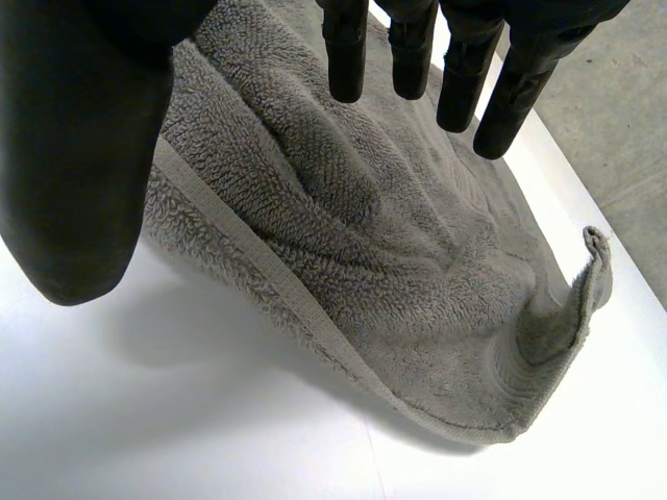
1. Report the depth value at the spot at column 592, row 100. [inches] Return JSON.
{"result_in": 24.7}
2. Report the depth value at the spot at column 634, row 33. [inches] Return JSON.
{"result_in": 23.3}
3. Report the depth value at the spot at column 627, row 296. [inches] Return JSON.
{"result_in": 18.6}
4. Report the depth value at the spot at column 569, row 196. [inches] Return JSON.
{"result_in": 21.3}
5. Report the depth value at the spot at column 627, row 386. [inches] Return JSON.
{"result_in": 14.2}
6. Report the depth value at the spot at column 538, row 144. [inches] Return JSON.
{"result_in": 23.1}
